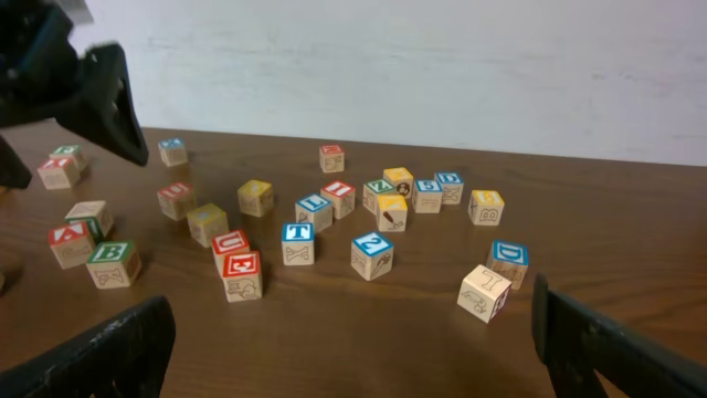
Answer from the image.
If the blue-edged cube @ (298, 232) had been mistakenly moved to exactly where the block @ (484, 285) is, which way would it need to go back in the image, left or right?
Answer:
left
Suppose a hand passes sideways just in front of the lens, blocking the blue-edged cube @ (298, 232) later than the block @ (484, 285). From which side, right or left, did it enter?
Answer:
right
